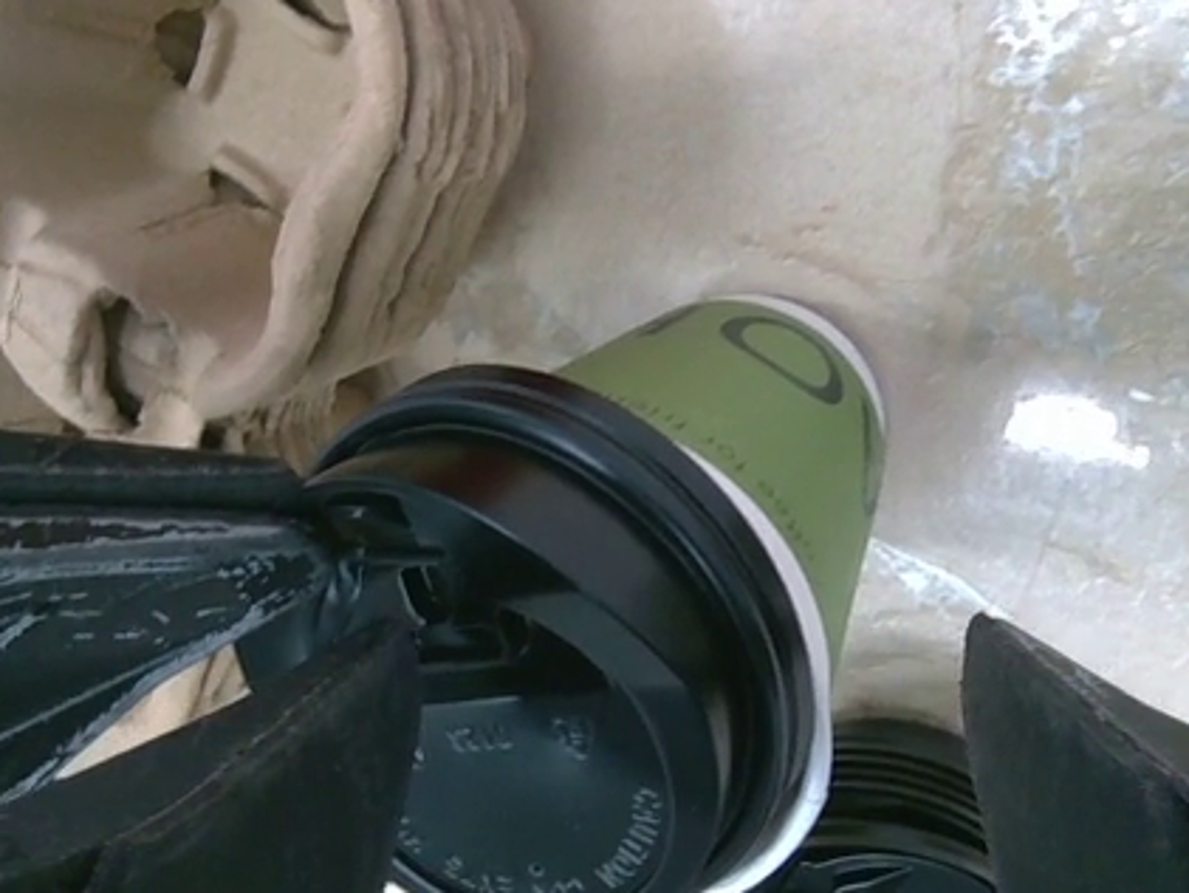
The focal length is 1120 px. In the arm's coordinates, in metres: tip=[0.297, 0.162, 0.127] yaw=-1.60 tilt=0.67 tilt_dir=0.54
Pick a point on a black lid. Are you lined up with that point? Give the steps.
Black lid: at (614, 744)
Going straight down, the gripper lands at: (687, 642)
Offset right in the image ≈ -0.006 m
Offset up in the image ≈ -0.010 m
Image right, in the arm's axes = (cos(yaw), sin(yaw)) = (cos(-1.60), sin(-1.60)) = (-0.029, -1.000)
Image up, in the arm's axes = (-sin(yaw), cos(yaw)) = (1.000, -0.029)
Move = offset right * image right + offset up * image up = -0.006 * (-0.029, -1.000) + (-0.010) * (1.000, -0.029) = (-0.010, 0.006) m
Goal = tip + move = (0.297, 0.162) + (-0.010, 0.006) = (0.287, 0.168) m
Distance to move = sqrt((-0.010)^2 + 0.006^2) = 0.012 m
Lined up (within 0.02 m)? 0.012 < 0.02, so yes
